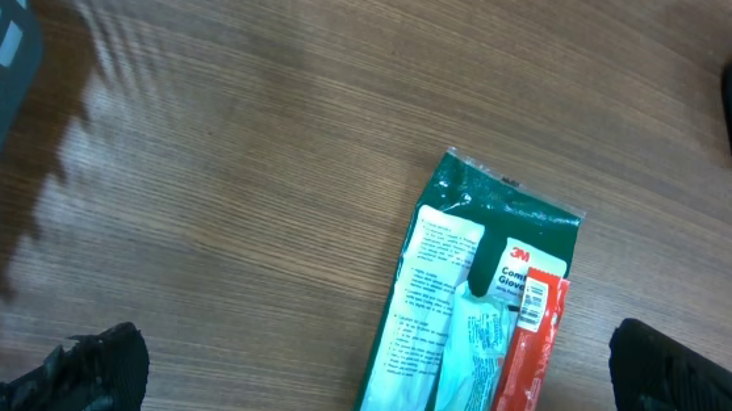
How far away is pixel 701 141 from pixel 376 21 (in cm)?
32.1

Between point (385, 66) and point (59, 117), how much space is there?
0.690 ft

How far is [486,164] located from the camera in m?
0.327

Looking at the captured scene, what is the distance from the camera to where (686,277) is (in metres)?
0.367

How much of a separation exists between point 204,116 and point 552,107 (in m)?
0.267

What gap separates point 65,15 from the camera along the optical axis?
0.875 feet

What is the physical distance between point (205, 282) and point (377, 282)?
0.372 feet

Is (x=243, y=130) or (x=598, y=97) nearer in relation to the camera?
(x=243, y=130)

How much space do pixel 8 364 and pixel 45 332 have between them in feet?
0.077

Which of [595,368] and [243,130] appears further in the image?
[595,368]

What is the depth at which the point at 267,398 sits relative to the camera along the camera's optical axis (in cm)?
28.4

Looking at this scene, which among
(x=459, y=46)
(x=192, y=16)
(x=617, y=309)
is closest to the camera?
(x=192, y=16)

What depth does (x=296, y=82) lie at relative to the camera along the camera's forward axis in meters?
0.297

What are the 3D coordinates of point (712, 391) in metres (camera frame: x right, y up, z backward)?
(0.054, -0.029, -0.064)

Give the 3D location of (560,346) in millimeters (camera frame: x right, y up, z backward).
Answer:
(156, -113, -335)

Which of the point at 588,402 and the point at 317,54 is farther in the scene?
the point at 588,402

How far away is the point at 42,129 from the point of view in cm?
26.1

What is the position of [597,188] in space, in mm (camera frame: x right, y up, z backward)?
(195, 14, -349)

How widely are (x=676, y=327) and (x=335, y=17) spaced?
1.271 ft

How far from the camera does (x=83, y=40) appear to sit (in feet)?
0.880

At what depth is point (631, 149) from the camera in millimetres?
359

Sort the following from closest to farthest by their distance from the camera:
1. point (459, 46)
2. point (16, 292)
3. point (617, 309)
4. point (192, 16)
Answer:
point (16, 292) < point (192, 16) < point (459, 46) < point (617, 309)

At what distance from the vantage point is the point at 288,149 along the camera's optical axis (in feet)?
0.963
